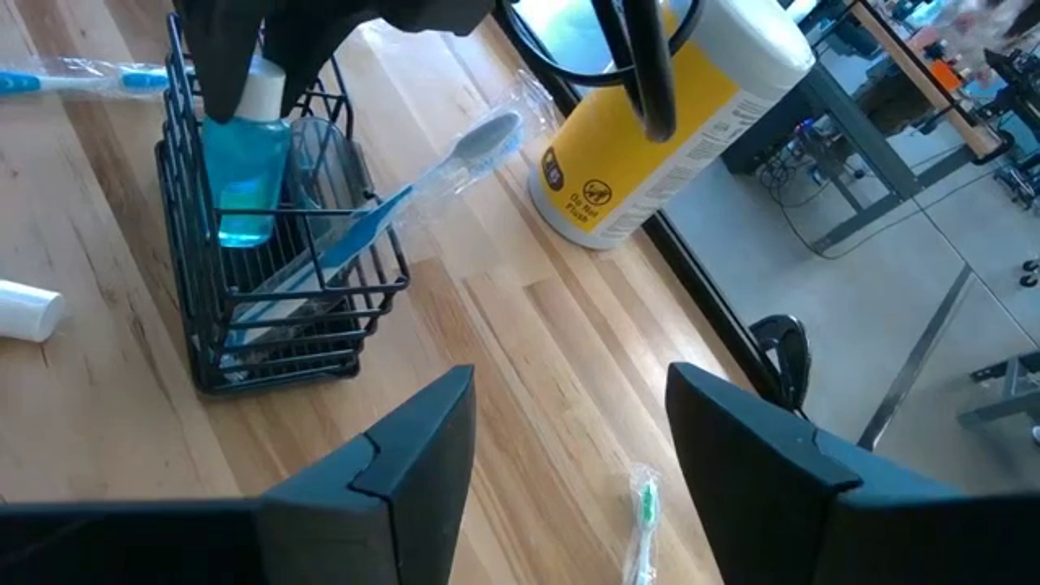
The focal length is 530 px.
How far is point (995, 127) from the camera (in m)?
2.459
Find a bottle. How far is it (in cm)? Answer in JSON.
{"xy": [244, 143], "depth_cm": 22.5}
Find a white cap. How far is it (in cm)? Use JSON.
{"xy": [257, 108], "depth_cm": 21.8}
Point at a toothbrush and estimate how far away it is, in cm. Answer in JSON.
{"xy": [493, 140], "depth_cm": 22.0}
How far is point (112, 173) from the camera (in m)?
0.278
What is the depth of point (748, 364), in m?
0.487
